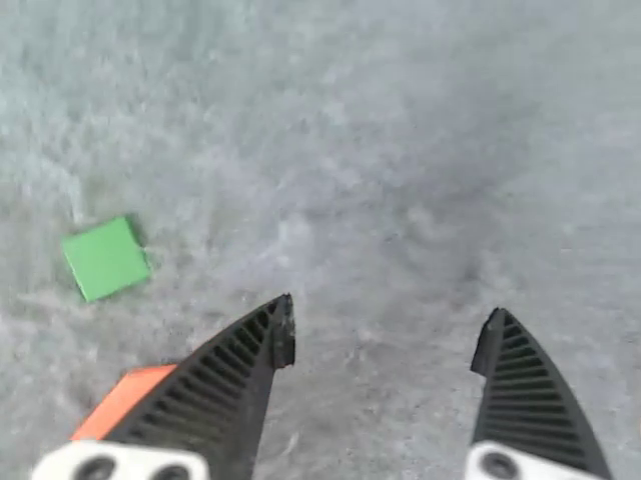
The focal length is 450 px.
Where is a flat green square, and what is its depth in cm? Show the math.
Position in the image: (105, 258)
Opposite edges: (94, 226), (119, 290)
Size in the image = sqrt((119 - 94)^2 + (290 - 226)^2) = 69 px
Actual size ≈ 3.8 cm
Depth = focal length * actual size / size in the image = 450 * 3.8 / 69 = 24.8 cm
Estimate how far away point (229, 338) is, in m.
0.11
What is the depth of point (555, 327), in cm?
32.6
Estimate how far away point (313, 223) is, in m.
0.28
